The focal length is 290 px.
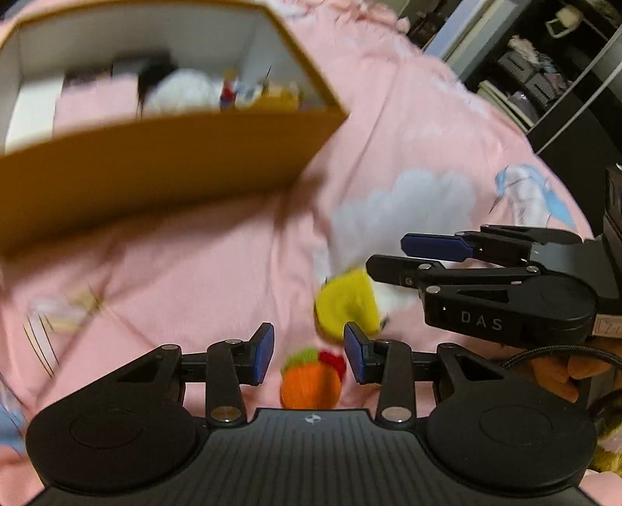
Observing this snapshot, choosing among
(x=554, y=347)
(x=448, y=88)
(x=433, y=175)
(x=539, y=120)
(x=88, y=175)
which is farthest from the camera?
(x=539, y=120)

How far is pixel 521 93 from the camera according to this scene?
135.0cm

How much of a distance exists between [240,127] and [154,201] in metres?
0.086

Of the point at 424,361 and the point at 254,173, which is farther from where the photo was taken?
the point at 254,173

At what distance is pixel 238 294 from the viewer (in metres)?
0.202

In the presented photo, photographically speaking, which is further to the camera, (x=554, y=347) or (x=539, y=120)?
(x=539, y=120)

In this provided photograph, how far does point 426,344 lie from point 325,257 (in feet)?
0.367

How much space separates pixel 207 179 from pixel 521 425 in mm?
227

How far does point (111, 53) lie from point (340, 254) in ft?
1.107

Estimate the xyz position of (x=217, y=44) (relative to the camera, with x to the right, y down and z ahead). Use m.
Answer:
(-0.117, -0.266, 0.273)

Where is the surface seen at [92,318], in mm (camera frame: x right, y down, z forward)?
(-150, 40, 152)

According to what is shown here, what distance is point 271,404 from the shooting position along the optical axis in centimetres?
18.2

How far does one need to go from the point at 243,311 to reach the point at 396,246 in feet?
0.451

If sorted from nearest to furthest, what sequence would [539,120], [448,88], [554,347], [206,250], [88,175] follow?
[554,347]
[88,175]
[206,250]
[448,88]
[539,120]

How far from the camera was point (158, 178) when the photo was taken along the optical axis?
0.563 feet

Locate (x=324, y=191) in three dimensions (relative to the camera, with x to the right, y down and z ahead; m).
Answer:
(0.011, -0.060, 0.253)

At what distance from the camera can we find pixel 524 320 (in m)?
0.089

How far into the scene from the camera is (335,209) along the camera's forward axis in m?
0.244

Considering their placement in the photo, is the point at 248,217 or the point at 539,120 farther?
the point at 539,120

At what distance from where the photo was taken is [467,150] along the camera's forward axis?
0.783 ft

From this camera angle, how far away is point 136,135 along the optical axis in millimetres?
127

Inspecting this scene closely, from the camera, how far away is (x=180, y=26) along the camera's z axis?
8.67 inches

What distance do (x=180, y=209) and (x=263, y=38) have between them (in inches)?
8.58
